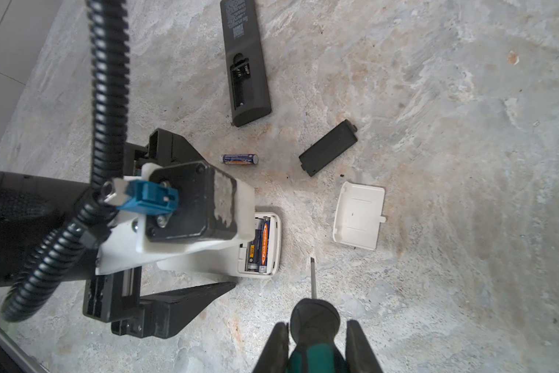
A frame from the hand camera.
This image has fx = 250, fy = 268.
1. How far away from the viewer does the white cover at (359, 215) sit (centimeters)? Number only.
20.8
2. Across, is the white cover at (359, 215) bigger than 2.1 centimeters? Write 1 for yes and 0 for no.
1
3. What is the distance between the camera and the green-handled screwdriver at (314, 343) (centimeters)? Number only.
7.3
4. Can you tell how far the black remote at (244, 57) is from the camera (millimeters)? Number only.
271
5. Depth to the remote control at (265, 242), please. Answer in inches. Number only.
8.7
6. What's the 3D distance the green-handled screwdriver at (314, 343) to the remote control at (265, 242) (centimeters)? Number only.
15.4
